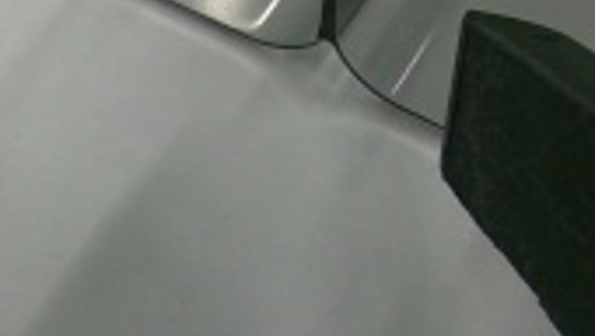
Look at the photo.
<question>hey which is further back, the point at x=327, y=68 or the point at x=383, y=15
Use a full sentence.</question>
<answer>Comparing how far the point at x=327, y=68 and the point at x=383, y=15 are from the camera, the farther is the point at x=327, y=68.</answer>
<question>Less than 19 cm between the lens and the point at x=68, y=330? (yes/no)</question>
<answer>yes</answer>
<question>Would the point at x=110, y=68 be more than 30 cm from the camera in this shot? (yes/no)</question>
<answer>no</answer>
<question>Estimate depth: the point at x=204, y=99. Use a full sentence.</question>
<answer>The range from the camera to the point at x=204, y=99 is 13.4 cm.</answer>
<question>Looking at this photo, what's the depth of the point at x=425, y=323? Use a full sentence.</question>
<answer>The distance from the camera to the point at x=425, y=323 is 11.8 cm.</answer>
